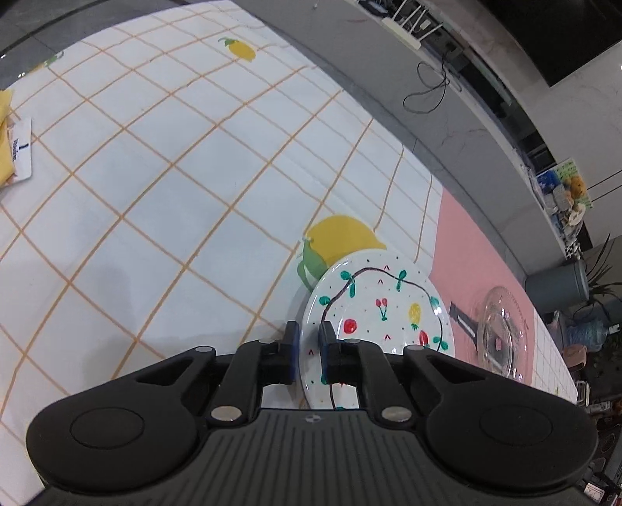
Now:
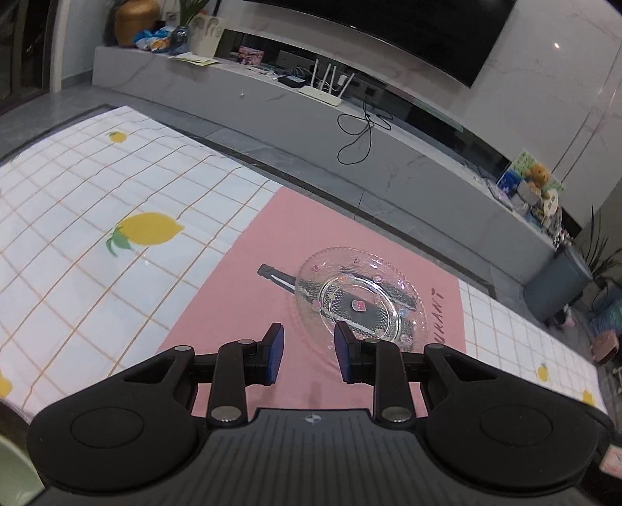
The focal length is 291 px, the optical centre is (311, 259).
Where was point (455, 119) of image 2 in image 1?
[522, 104]
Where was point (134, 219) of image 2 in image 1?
[327, 227]
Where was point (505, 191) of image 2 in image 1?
[541, 187]
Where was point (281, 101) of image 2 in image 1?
[358, 26]
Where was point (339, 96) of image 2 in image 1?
[419, 40]
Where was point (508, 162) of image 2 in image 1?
[553, 163]
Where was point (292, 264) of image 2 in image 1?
[466, 299]
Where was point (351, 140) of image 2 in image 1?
[422, 90]
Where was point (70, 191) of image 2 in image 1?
[192, 145]
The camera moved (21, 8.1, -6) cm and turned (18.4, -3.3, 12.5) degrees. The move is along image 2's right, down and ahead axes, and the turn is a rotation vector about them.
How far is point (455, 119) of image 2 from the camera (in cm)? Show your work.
Match in image 1: (522, 104)
Lens distortion: too large to triangulate
Estimated depth ~ 120.6 cm
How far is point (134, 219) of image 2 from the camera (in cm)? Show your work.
Match in image 1: (327, 227)
Lens distortion: too large to triangulate
Estimated depth ~ 26.1 cm
